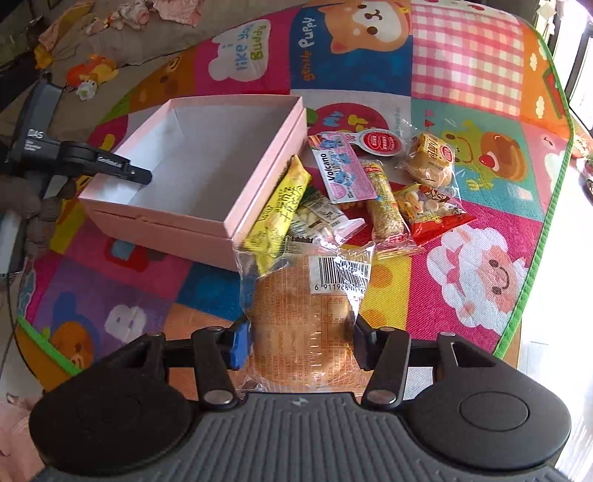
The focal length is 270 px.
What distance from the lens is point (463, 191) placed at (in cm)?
28.7

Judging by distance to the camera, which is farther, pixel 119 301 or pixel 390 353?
pixel 119 301

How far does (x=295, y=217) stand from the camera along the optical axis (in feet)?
0.81

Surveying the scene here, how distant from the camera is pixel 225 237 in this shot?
0.654 feet

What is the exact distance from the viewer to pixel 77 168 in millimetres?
190

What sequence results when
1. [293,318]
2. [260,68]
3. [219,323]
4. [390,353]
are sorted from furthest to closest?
[260,68], [219,323], [293,318], [390,353]

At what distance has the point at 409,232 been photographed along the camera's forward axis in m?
0.24

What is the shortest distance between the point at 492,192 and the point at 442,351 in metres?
0.30

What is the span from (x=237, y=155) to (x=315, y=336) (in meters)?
0.27

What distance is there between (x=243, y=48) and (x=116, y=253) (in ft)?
1.31

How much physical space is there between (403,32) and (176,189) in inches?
15.82

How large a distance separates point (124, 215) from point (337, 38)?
39.5 centimetres

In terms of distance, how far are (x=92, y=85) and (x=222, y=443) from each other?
4.820ft

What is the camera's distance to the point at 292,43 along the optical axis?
0.36 m

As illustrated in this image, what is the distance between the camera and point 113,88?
33.30 inches

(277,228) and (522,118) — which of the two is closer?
(277,228)

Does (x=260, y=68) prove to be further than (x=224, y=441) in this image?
Yes

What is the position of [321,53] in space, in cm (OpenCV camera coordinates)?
(3.2, -31.5, 36.1)

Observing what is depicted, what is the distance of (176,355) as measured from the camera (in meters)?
0.08

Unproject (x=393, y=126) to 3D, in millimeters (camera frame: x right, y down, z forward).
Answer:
(130, -177, 353)

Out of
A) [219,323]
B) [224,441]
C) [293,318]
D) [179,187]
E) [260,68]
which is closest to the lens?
[224,441]

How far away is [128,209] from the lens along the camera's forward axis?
211 millimetres

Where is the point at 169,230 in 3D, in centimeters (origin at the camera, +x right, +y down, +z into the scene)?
(-11.2, -1.7, 21.5)
